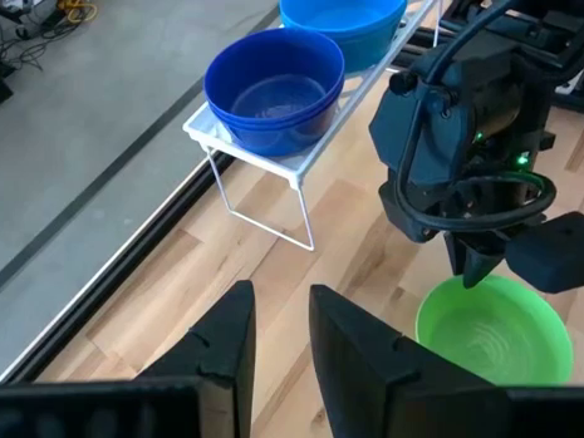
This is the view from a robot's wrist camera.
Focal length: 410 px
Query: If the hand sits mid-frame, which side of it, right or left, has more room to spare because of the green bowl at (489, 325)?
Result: Left
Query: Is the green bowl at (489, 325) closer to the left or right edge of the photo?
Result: Right
